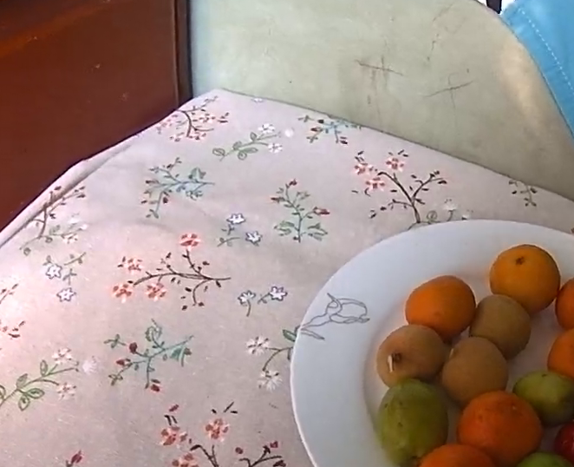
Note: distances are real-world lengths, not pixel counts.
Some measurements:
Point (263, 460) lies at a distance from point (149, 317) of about 10 cm.
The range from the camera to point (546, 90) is 34 cm.
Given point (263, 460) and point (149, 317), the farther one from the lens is point (149, 317).
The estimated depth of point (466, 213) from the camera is 36 cm.
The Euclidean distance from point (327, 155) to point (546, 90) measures 14 cm.
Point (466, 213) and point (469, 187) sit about 2 cm from each other.
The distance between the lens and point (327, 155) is 40 cm.
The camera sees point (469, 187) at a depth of 37 cm.
